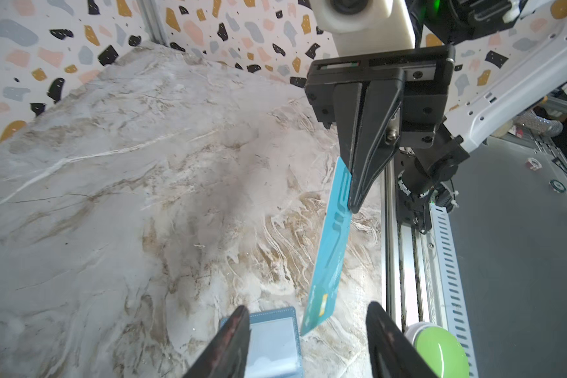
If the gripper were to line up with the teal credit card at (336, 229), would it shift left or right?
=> right
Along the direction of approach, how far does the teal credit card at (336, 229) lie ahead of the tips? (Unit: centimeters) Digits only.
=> 4.8
